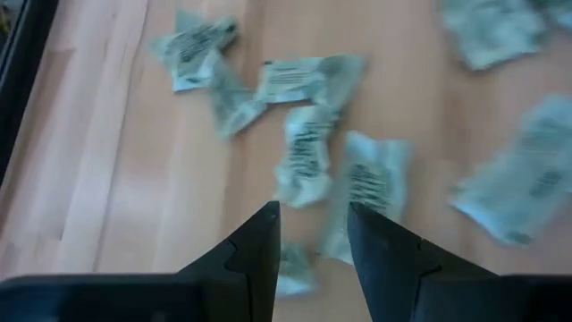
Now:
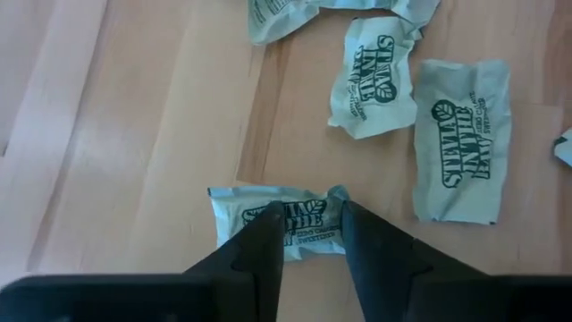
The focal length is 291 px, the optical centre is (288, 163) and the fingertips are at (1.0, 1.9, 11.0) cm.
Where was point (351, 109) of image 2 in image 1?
[290, 183]
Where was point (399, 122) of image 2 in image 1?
[320, 193]
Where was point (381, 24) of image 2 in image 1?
[307, 113]
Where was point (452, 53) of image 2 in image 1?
[367, 127]
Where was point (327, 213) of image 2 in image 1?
[287, 262]
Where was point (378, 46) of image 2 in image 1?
[305, 130]
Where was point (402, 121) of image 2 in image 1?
[322, 193]
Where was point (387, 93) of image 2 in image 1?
[313, 169]
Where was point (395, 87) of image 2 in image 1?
[318, 164]
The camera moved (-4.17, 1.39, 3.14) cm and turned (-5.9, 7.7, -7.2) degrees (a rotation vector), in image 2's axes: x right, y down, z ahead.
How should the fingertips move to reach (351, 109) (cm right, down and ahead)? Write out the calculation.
Same point in image 1: (290, 183)
Lens distortion: small
Corrected for the turn = (290, 183) rotated by (5.9, -7.7, 7.2) degrees = (250, 151)
Parallax in x = 250 - 351 = -101 px
Pixels from centre = 250 - 288 = -38 px
Depth = (focal length * move right - pixels from centre * move ahead) / parallax = (291 * (-4.17) - (-38) * 3.14) / (-101) = (-1213.47 - (-119.32)) / (-101) = -1094.15 / (-101) = 10.8 cm
Right of the camera = (x - centre x) * depth / focal length = (351 - 288) * 10.8 / 291 = 2.3 cm
Down from the camera = (y - centre y) * depth / focal length = (109 - 163) * 10.8 / 291 = -2.0 cm
From the fingertips = (right, down, depth) - fingertips = (2.3, -2.0, 10.8) - (1.0, 1.9, 11.0) = (1.3, -3.9, -0.2) cm
Would the fingertips close on that exact spot? no
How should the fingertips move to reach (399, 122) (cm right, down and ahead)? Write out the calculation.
Same point in image 1: (320, 193)
Lens distortion: small
Corrected for the turn = (320, 193) rotated by (5.9, -7.7, 7.2) degrees = (279, 164)
Parallax in x = 279 - 399 = -120 px
Pixels from centre = 279 - 288 = -9 px
Depth = (focal length * move right - pixels from centre * move ahead) / parallax = (291 * (-4.17) - (-9) * 3.14) / (-120) = (-1213.47 - (-28.26)) / (-120) = -1185.21 / (-120) = 9.9 cm
Right of the camera = (x - centre x) * depth / focal length = (399 - 288) * 9.9 / 291 = 3.8 cm
Down from the camera = (y - centre y) * depth / focal length = (122 - 163) * 9.9 / 291 = -1.4 cm
From the fingertips = (right, down, depth) - fingertips = (3.8, -1.4, 9.9) - (1.0, 1.9, 11.0) = (2.8, -3.3, -1.1) cm
Would the fingertips close on that exact spot? no
